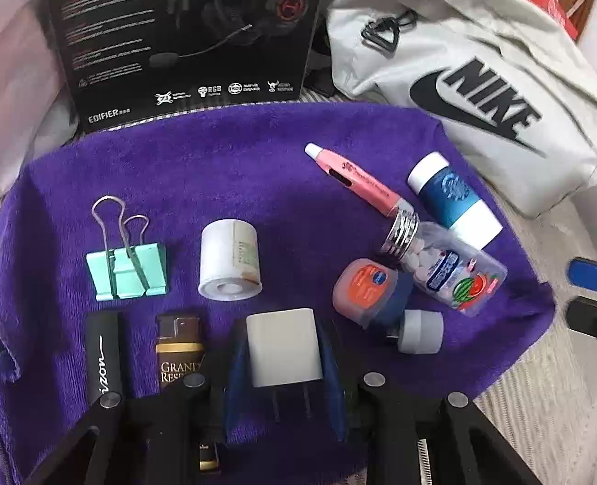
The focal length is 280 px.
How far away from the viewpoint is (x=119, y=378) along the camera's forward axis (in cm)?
9.8

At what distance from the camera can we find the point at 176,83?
19.1 cm

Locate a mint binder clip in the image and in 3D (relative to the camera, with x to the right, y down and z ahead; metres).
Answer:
(129, 268), at (-0.083, 0.012, 0.121)

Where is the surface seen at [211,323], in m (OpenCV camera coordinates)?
(-0.042, 0.040, 0.129)

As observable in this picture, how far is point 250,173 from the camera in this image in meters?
0.183

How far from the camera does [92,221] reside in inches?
5.55

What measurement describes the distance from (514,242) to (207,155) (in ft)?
0.750

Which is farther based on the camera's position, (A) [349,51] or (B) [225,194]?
(A) [349,51]

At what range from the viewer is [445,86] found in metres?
0.190

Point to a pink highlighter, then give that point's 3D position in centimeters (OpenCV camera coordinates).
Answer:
[354,179], at (3.8, -4.3, 18.4)

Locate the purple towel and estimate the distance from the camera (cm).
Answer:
(214, 165), 17.8 cm

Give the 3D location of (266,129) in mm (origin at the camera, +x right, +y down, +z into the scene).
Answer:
(-21, -78, 183)

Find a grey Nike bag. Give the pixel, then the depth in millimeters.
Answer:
(479, 88), 177 millimeters

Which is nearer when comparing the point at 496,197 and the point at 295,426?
the point at 295,426

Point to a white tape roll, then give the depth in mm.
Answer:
[230, 259], 120 mm

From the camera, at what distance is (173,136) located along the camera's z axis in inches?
6.28

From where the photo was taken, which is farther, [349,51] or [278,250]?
[349,51]

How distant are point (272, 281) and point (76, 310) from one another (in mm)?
112

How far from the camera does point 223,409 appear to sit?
0.217 feet

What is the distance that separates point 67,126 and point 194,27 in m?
0.137

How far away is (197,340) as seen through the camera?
117 mm

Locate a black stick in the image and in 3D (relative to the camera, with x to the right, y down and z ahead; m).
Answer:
(103, 356), at (-0.090, 0.053, 0.100)

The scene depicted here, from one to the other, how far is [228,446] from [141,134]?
0.601 ft
